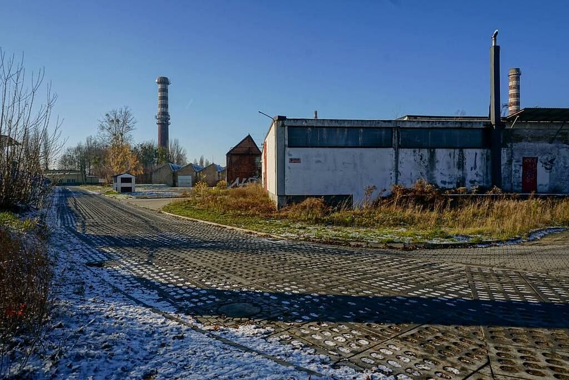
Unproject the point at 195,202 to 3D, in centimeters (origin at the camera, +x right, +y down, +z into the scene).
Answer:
(-572, 79, 2445)

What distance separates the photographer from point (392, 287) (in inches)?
248

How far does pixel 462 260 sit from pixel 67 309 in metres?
7.79

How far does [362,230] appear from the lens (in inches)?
518

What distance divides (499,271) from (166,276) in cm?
649

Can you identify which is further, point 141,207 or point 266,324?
point 141,207

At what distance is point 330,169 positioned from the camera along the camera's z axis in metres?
19.4

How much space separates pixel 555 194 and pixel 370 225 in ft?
39.0

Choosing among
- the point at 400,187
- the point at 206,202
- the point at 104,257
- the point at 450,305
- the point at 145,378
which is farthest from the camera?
the point at 206,202

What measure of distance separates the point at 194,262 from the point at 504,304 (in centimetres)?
588

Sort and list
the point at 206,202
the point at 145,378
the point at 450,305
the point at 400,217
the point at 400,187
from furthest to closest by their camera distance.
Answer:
the point at 206,202 → the point at 400,187 → the point at 400,217 → the point at 450,305 → the point at 145,378

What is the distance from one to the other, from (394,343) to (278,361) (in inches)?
52.8

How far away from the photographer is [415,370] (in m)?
3.55

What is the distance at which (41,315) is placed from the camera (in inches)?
155

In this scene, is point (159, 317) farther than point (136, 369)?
Yes

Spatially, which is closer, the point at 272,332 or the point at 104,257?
the point at 272,332

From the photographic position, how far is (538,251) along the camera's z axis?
9.52 metres

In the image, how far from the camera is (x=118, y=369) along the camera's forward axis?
3.46 m

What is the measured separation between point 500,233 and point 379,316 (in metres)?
8.85

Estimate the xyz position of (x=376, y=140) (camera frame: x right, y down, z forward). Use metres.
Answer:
(4.77, -2.56, 19.64)

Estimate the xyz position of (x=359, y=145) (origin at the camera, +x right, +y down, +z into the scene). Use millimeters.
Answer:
(3852, -2291, 19531)

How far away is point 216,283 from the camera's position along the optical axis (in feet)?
21.5

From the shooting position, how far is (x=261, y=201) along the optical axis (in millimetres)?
20703
